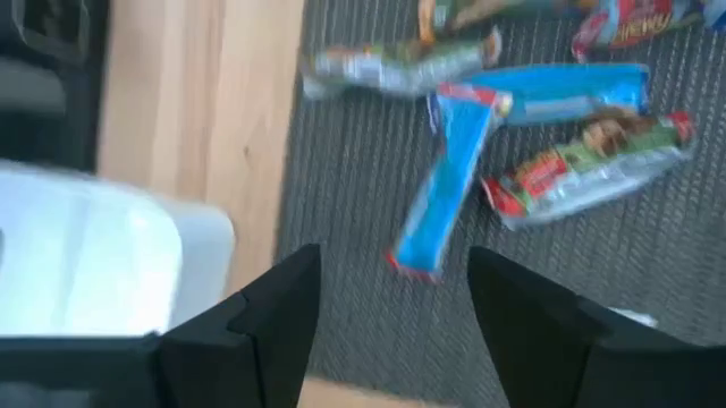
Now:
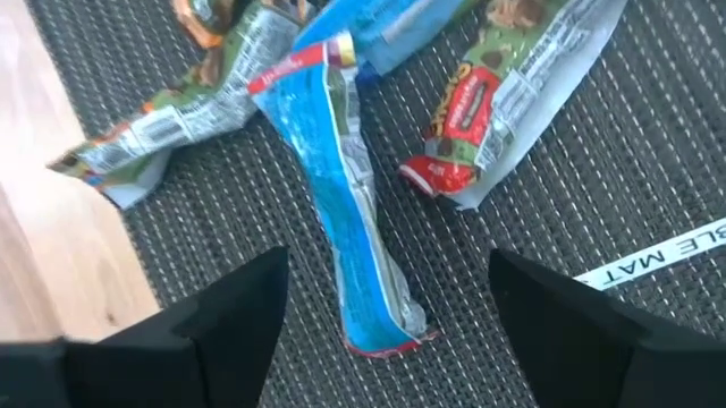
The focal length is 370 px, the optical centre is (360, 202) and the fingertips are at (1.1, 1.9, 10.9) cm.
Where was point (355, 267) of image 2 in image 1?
[431, 218]
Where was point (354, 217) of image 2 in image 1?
[455, 195]
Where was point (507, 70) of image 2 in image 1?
[572, 169]
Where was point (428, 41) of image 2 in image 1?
[543, 122]
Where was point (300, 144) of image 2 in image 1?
[450, 142]
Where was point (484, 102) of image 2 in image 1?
[550, 178]
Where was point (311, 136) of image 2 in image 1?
[459, 141]
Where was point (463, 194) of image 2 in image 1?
[507, 215]
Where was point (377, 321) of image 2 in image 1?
[421, 251]
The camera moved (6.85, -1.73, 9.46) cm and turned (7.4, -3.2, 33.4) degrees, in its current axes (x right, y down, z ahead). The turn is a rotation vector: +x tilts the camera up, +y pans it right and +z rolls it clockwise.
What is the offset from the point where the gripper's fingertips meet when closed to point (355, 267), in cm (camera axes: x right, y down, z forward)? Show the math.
Match in image 1: (431, 218)
Lens distortion: small
With the camera's turn undone = (431, 218) rotated by (-7.4, 3.2, -33.4) degrees = (463, 215)
Parallax in x = 463 - 355 = 108 px
Pixels from centre = 463 - 360 = 103 px
Depth = (focal length × move right - pixels from centre × move ahead) / parallax = (370 × 6.85 - 103 × 9.46) / 108 = (2534.5 - 974.38) / 108 = 1560.12 / 108 = 14.4 cm
Right of the camera = (x - centre x) × depth / focal length = (355 - 360) × 14.4 / 370 = -0.2 cm
Down from the camera = (y - centre y) × depth / focal length = (267 - 202) × 14.4 / 370 = 2.5 cm
Offset = (right, down, depth) - fingertips = (-0.2, 2.5, 14.4) - (1.1, 1.9, 10.9) = (-1.3, 0.6, 3.5) cm
Would closing now pinch that exact spot? no
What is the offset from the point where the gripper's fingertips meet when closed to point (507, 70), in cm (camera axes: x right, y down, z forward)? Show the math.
Match in image 1: (572, 169)
Lens distortion: small
With the camera's turn undone = (572, 169) rotated by (-7.4, 3.2, -33.4) degrees = (553, 96)
Parallax in x = 553 - 507 = 46 px
Pixels from centre = 553 - 360 = 193 px
Depth = (focal length × move right - pixels from centre × move ahead) / parallax = (370 × 6.85 - 193 × 9.46) / 46 = (2534.5 - 1825.78) / 46 = 708.72 / 46 = 15.4 cm
Right of the camera = (x - centre x) × depth / focal length = (507 - 360) × 15.4 / 370 = 6.1 cm
Down from the camera = (y - centre y) × depth / focal length = (70 - 202) × 15.4 / 370 = -5.5 cm
Offset = (right, down, depth) - fingertips = (6.1, -5.5, 15.4) - (1.1, 1.9, 10.9) = (5.0, -7.4, 4.5) cm
Would closing now pinch that exact spot? no
